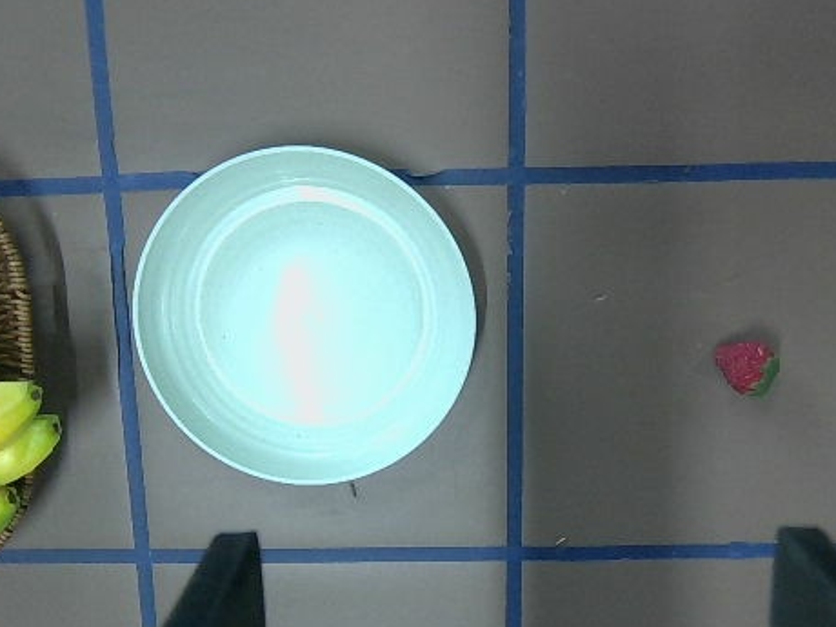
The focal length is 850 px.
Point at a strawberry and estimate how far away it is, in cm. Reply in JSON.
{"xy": [749, 362], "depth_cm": 49.0}
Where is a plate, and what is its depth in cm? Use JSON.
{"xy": [304, 308], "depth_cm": 50.6}
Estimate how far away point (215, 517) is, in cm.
54.0
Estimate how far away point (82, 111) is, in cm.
49.0
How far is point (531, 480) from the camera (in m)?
0.53
